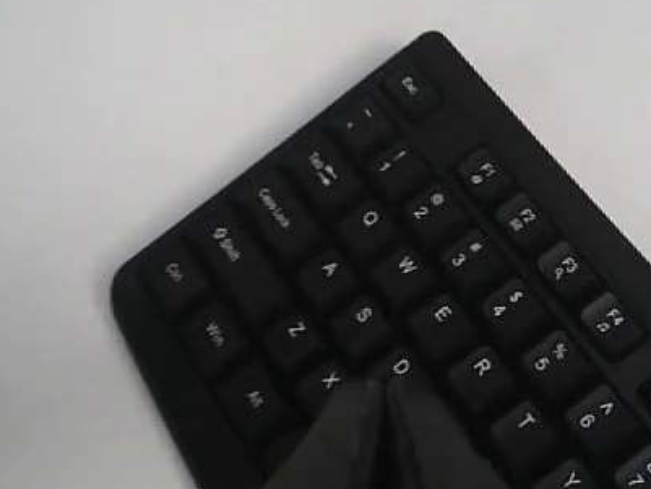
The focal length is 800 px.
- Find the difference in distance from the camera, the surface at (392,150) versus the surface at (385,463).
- Around 15.1 cm
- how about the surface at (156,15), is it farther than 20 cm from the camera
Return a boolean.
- True
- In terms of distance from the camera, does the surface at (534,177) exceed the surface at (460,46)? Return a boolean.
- False
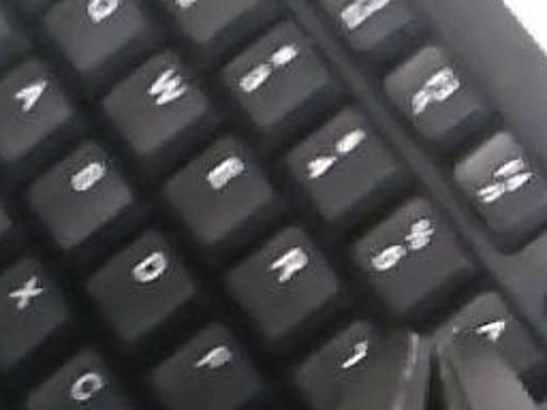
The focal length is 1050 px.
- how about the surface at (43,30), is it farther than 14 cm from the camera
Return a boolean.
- True
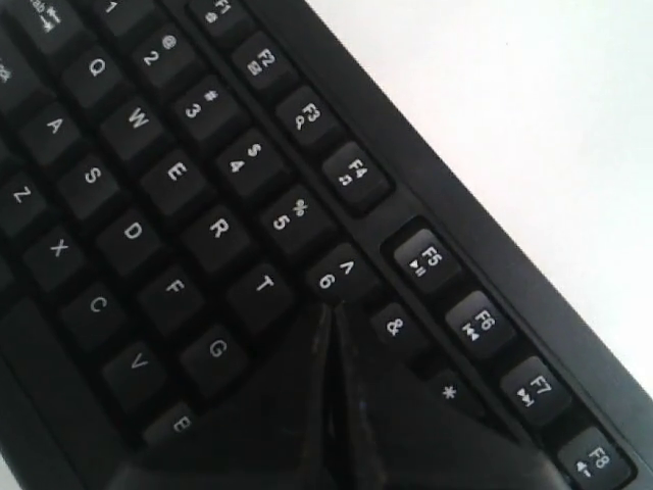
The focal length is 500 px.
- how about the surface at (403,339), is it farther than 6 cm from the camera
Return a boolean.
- True
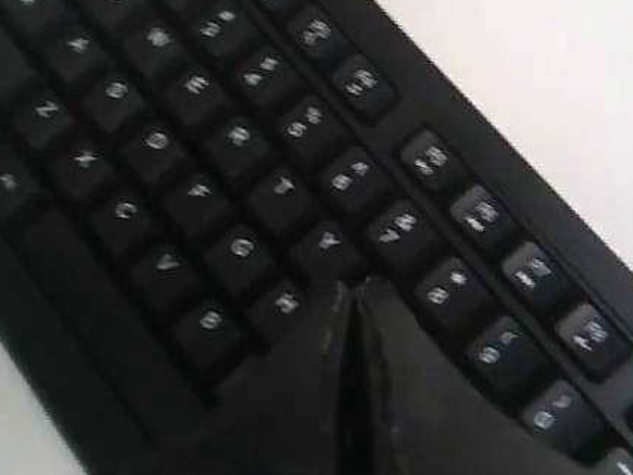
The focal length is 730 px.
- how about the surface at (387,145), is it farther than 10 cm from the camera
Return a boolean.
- True
